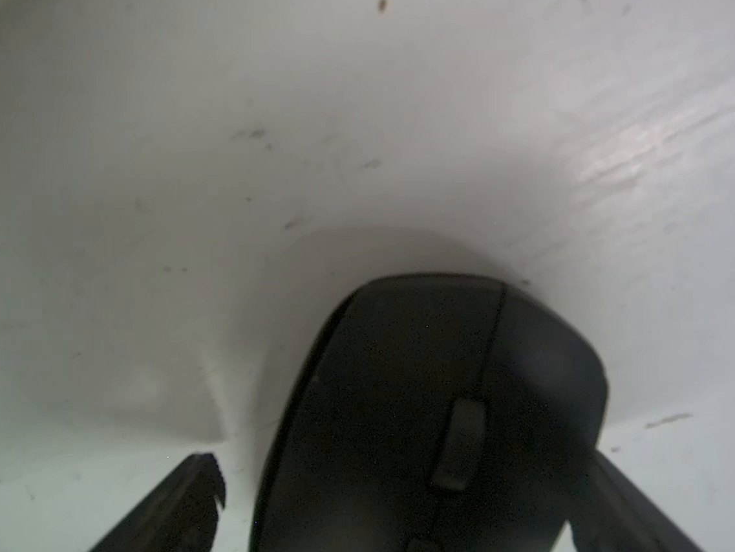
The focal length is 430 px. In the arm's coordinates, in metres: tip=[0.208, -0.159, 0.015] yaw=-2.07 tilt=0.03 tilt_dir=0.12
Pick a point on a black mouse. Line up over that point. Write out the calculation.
Black mouse: pixel (410, 515)
Spot straight below the gripper: (398, 471)
Error right in the image ≈ 0.003 m
Error up in the image ≈ 0.004 m
Image right, in the arm's axes = (cos(yaw), sin(yaw)) = (cos(-2.07), sin(-2.07)) = (-0.479, -0.878)
Image up, in the arm's axes = (-sin(yaw), cos(yaw)) = (0.878, -0.479)
Move = error right · image right + error up · image up = 0.003 · (-0.479, -0.878) + 0.004 · (0.878, -0.479) = (0.002, -0.005) m
New position = tip + move = (0.208, -0.159) + (0.002, -0.005) = (0.210, -0.164) m
Distance to move = √(0.002² + (-0.005)²) = 0.005 m
Lined up to begin with (within 0.02 m)? 0.005 < 0.02, so yes
